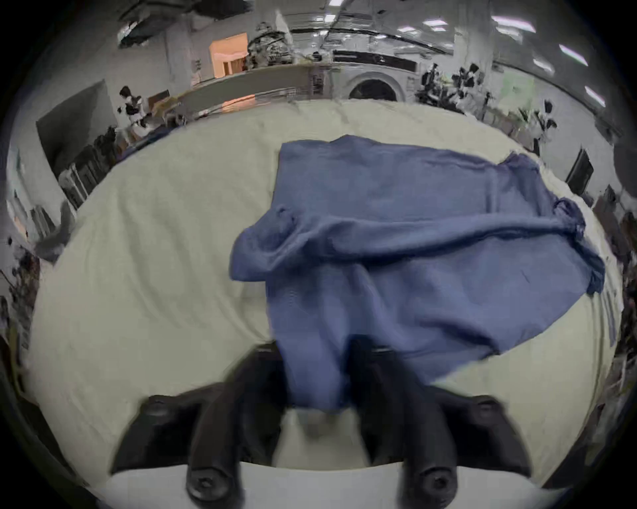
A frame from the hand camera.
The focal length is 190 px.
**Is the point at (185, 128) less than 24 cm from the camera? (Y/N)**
N

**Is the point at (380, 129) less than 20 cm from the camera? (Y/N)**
N

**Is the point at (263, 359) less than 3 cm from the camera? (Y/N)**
N

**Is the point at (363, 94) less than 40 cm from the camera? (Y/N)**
N

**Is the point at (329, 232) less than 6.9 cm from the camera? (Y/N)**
N

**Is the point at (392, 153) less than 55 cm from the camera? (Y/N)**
Y

